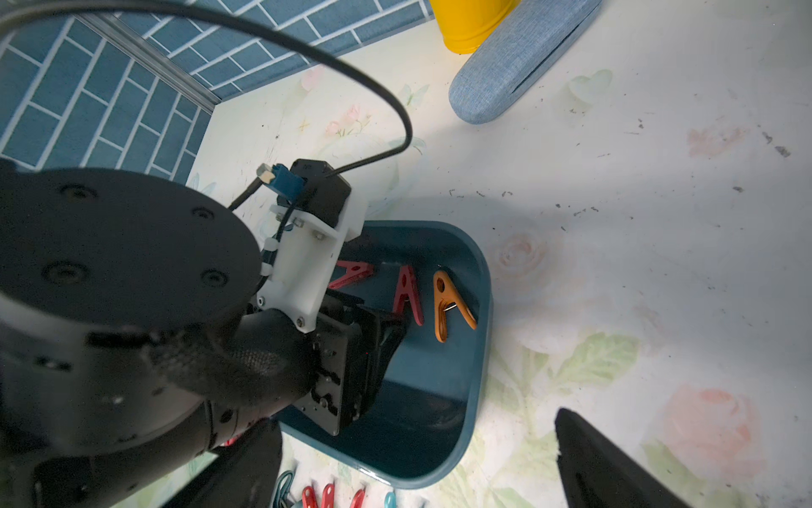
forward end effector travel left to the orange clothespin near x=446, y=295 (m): 0.150
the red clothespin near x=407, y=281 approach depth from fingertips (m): 0.175
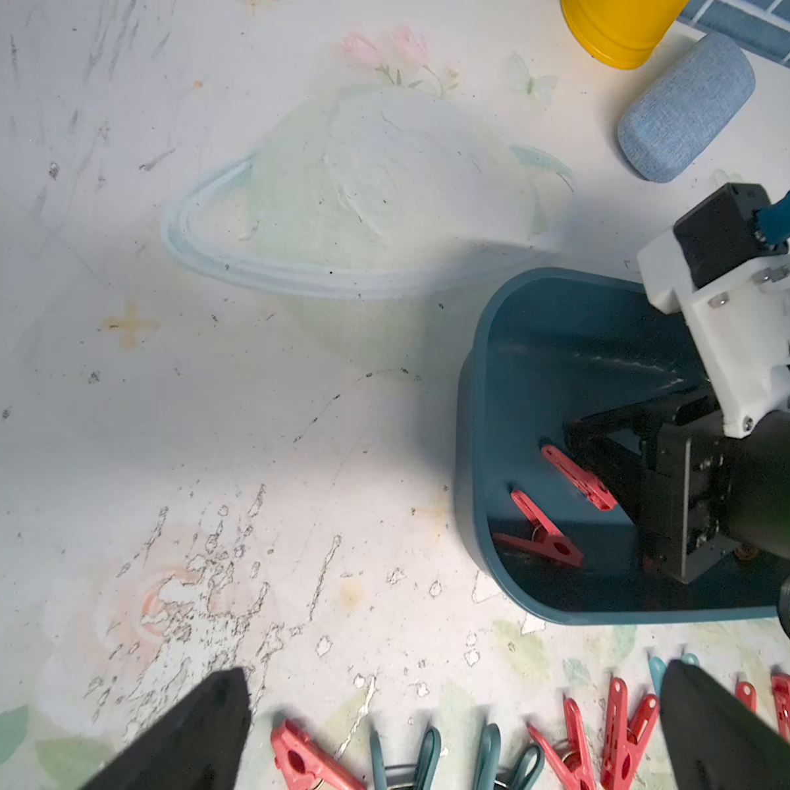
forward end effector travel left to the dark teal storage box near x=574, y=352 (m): 0.223
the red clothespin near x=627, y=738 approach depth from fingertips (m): 0.092
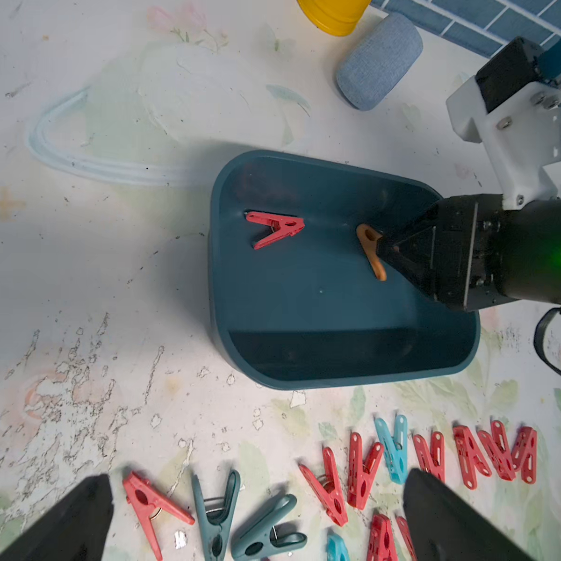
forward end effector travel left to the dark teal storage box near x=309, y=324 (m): 0.187
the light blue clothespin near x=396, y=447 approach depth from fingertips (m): 0.141
